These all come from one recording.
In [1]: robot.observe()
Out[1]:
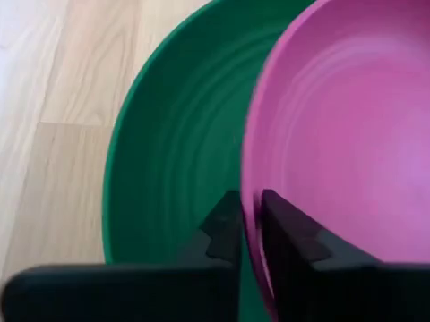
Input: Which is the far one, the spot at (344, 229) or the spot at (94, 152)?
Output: the spot at (94, 152)
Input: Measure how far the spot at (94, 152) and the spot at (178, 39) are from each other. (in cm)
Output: 7.2 cm
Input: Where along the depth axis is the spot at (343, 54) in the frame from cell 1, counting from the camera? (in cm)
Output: 14.0 cm
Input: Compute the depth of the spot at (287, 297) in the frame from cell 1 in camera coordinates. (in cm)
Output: 7.3 cm
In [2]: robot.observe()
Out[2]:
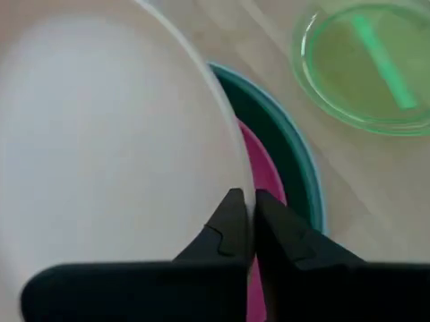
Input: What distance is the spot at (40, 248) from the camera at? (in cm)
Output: 15.1 cm
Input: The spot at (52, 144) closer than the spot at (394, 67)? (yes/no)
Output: yes
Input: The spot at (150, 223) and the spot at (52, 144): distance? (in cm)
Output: 6.4 cm
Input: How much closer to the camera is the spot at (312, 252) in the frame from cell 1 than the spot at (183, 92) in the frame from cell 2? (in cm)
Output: 5.3 cm
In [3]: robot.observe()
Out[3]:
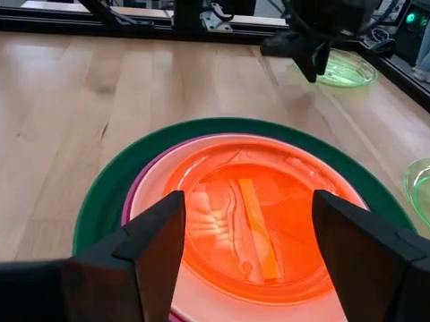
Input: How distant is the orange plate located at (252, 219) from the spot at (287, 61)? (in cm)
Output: 39.8 cm
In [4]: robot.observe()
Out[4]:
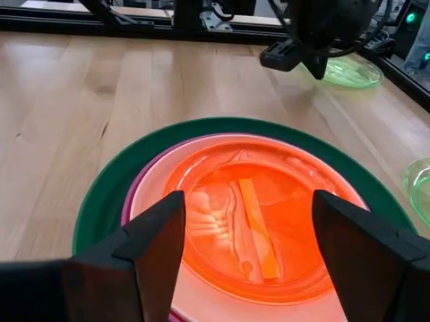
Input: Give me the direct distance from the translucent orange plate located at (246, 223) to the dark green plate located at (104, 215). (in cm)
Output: 10.9 cm
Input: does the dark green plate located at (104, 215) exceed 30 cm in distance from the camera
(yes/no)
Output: no
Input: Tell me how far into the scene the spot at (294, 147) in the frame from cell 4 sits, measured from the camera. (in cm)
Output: 27.6 cm
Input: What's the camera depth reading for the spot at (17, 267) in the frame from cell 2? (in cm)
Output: 15.7 cm
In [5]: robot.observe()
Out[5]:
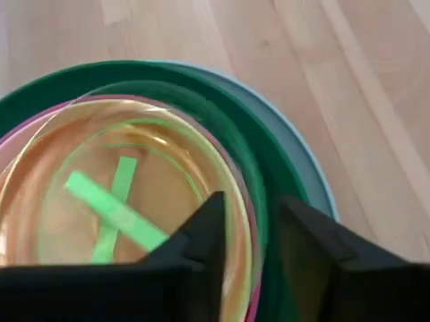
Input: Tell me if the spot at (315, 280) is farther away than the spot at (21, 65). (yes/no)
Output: no
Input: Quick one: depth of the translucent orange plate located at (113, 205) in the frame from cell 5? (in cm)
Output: 17.5 cm
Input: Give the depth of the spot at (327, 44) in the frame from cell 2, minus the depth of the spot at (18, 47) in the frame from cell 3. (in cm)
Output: -22.5 cm
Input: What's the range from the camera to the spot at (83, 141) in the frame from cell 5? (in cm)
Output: 18.5 cm
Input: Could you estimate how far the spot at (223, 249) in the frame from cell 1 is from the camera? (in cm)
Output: 6.3 cm
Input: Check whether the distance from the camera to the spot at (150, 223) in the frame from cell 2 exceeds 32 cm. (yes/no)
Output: no
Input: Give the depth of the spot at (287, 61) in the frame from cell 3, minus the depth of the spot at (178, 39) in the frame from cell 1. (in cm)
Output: 40.4 cm
